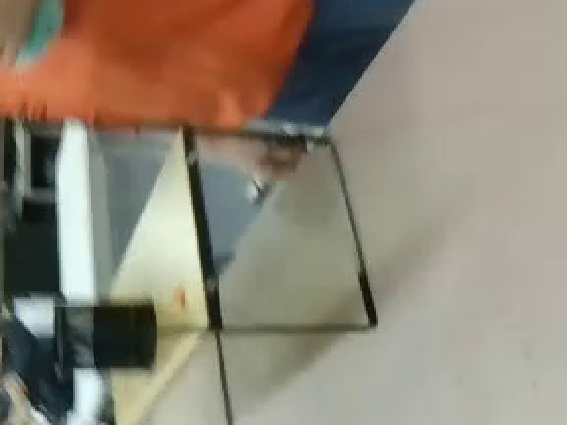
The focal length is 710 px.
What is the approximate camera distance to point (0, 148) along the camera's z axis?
583 mm

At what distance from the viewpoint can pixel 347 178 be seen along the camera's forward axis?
697 mm

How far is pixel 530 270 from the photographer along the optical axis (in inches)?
18.11

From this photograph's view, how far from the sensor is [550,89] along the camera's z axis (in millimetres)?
450

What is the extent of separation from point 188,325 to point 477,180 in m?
0.275

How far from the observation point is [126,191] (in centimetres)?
257.7

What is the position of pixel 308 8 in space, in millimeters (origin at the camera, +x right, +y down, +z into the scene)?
(32, -227, 770)

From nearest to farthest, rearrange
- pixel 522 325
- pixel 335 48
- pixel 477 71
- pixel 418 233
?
pixel 522 325 → pixel 477 71 → pixel 418 233 → pixel 335 48

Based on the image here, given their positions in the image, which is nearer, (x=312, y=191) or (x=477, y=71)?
(x=477, y=71)

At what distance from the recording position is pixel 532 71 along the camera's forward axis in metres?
0.467

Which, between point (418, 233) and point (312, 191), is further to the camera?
point (312, 191)

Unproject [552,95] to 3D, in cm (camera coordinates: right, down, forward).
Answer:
(18.1, -8.1, 44.9)

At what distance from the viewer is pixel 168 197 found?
0.684 metres

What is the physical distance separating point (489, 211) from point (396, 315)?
144mm

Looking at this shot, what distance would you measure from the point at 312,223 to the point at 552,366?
36.5cm

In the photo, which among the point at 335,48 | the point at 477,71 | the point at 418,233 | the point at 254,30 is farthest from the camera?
the point at 335,48

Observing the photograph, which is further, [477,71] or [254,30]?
[254,30]

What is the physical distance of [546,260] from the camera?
1.467ft

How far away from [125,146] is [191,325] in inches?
83.16

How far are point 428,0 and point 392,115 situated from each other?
107mm

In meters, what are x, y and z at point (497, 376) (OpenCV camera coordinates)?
(0.155, 0.112, 0.481)

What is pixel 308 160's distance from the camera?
0.771 m

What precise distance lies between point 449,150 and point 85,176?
6.061 ft
